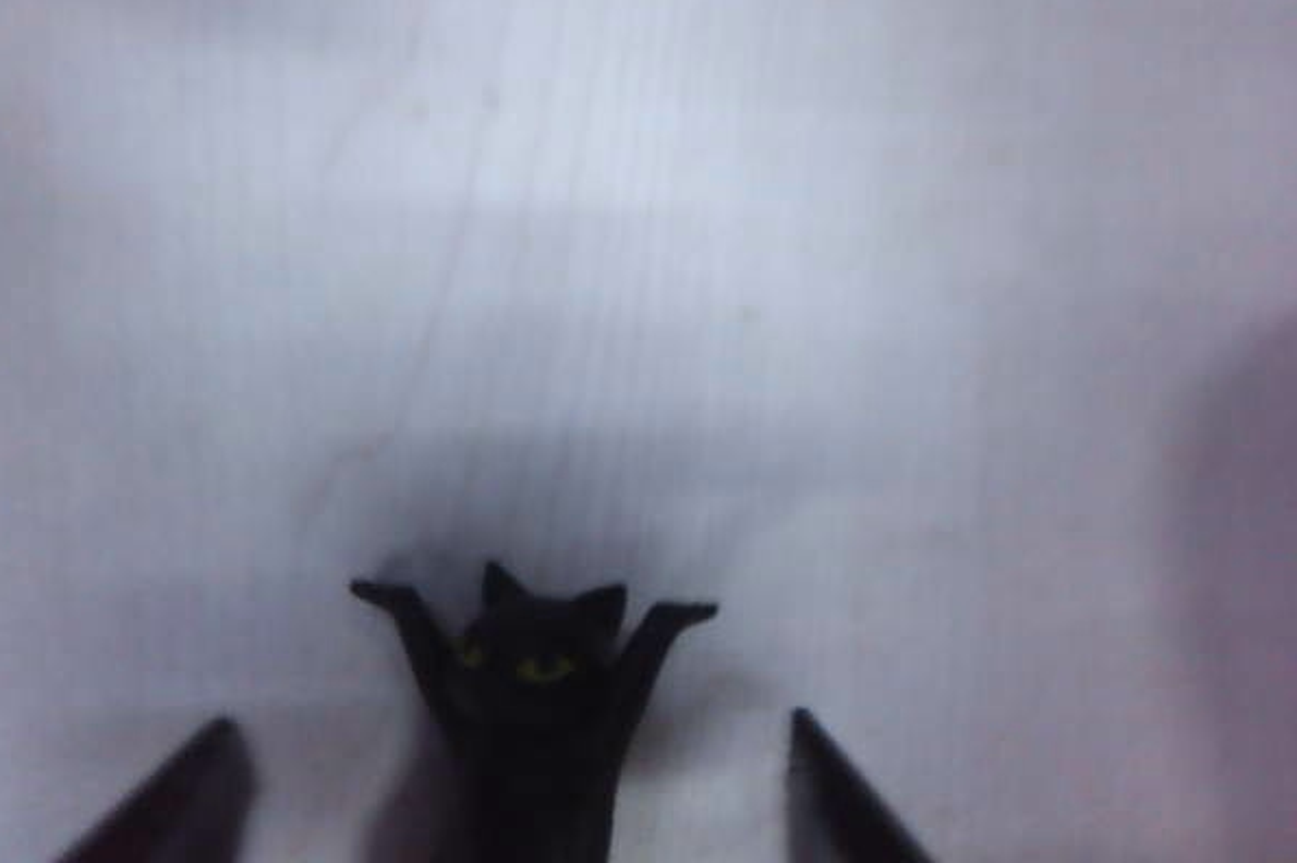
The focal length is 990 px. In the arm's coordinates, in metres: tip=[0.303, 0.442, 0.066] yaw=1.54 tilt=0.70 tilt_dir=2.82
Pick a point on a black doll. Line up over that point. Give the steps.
Black doll: pixel (528, 691)
Going straight down, the gripper lands at: (511, 696)
Error right in the picture ≈ 0.002 m
Error up in the picture ≈ 0.001 m
Picture right, in the arm's axes = (cos(yaw), sin(yaw)) = (cos(1.54), sin(1.54)) = (0.031, 1.000)
Picture up, in the arm's axes = (-sin(yaw), cos(yaw)) = (-1.000, 0.031)
Move = error right × picture right + error up × picture up = 0.002 × (0.031, 1.000) + 0.001 × (-1.000, 0.031) = (-0.001, 0.002) m
Target = tip + move = (0.303, 0.442) + (-0.001, 0.002) = (0.302, 0.444) m
Length of the move = √((-0.001)² + 0.002²) = 0.002 m
Lined up to begin with (within 0.02 m)? 0.002 < 0.02, so yes
